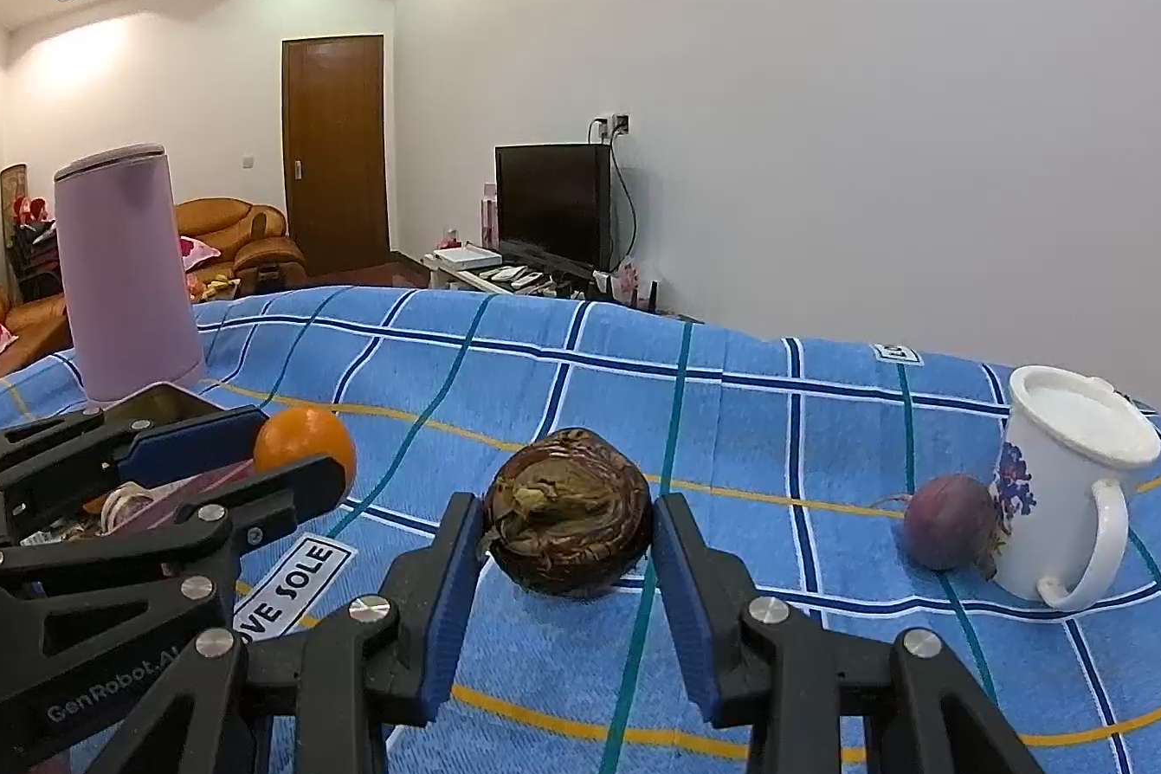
* **spatial distance the purple fruit located at [949, 518] to the shrivelled brown fruit located at [569, 514]:** 19.8 cm
* **straight-line distance the orange located at [299, 432] to the blue checked cloth located at [569, 772]:** 14.0 cm
* **the shrivelled brown fruit located at [569, 514] width (real):** 3.7 cm
* **the shrivelled brown fruit located at [569, 514] or the purple fruit located at [949, 518] nearer camera:** the shrivelled brown fruit
